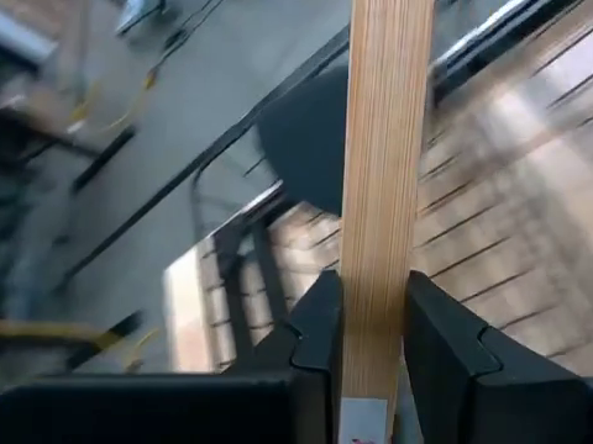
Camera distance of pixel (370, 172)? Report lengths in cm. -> 9.2 centimetres
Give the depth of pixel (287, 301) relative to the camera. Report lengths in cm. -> 40.5 centimetres
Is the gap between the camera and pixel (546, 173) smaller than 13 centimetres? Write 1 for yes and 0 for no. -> 0
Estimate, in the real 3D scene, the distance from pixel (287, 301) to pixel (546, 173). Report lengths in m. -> 0.259 metres
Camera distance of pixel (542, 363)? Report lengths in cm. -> 5.8 centimetres
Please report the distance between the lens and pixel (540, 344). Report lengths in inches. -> 10.1 inches
